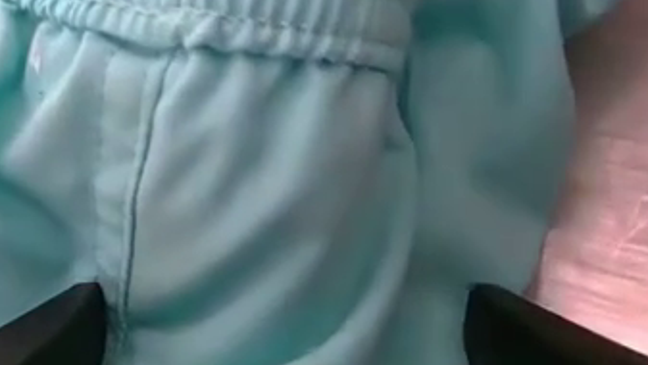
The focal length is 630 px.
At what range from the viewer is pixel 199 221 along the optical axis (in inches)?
3.65

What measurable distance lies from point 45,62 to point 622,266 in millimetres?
109

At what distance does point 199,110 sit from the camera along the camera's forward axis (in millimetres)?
92

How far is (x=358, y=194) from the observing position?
0.10 m

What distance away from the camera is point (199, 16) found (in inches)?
3.65

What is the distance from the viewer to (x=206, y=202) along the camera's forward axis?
0.304 ft

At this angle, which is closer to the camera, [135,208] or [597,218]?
[135,208]

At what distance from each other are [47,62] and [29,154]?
1.6cm

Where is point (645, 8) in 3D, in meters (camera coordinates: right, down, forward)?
(0.070, -0.038, 0.151)

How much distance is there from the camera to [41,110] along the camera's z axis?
97 mm

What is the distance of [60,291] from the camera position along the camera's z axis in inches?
3.99

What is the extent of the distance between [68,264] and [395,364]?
61 mm

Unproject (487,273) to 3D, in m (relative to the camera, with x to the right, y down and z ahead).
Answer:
(0.029, 0.017, 0.120)

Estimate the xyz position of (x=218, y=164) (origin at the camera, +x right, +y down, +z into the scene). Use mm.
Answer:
(-16, -3, 93)

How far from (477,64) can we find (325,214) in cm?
4.5

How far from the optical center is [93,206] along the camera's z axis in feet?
0.32

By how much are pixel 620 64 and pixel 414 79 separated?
0.05m

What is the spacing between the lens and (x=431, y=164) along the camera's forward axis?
0.385 feet

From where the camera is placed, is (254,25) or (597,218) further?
(597,218)

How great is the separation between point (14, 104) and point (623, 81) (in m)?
0.12
